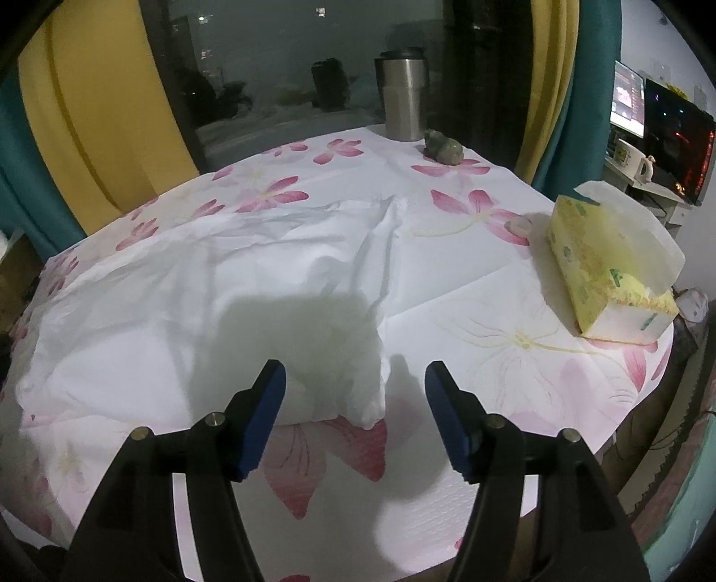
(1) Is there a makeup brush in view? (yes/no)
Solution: No
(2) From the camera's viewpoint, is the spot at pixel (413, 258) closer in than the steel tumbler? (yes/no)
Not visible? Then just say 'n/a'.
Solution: Yes
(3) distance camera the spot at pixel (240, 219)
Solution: 29.4 centimetres
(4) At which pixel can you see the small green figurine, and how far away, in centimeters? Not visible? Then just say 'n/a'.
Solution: (443, 145), 31.5 centimetres
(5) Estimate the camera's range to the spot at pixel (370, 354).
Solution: 13.6 centimetres
